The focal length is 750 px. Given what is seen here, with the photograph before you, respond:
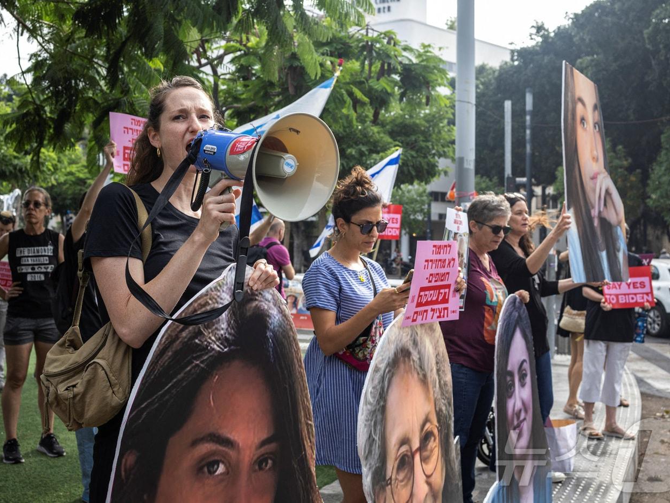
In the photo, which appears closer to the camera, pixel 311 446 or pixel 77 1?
pixel 311 446

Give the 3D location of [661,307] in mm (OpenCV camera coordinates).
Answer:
(6240, 1072, 14464)

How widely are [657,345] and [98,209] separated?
43.7 feet

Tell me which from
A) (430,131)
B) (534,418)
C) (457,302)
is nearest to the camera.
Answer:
(457,302)

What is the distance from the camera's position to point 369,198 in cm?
317

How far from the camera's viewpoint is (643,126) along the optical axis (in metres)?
27.3

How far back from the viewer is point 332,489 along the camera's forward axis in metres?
4.77

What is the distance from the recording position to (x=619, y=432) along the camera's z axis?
21.5 feet

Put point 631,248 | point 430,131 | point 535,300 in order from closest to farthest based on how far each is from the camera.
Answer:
point 535,300, point 430,131, point 631,248

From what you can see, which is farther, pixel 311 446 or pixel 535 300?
pixel 535 300

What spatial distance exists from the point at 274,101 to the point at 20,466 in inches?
172

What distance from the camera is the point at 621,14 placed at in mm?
25698

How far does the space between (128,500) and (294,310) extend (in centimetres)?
1018

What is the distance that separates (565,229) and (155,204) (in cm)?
339

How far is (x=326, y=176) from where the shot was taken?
1.85 meters

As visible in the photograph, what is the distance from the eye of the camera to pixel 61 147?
556 cm

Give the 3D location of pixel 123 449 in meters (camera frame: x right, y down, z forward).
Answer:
(-0.47, 0.44, 1.68)

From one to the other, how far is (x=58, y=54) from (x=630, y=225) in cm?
3251

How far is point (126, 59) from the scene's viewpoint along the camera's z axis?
4.58m

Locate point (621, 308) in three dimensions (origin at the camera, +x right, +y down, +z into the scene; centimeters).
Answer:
(254, 51, 671)

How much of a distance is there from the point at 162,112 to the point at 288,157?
16.9 inches

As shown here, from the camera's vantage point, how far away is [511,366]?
381cm

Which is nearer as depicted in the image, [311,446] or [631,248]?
[311,446]
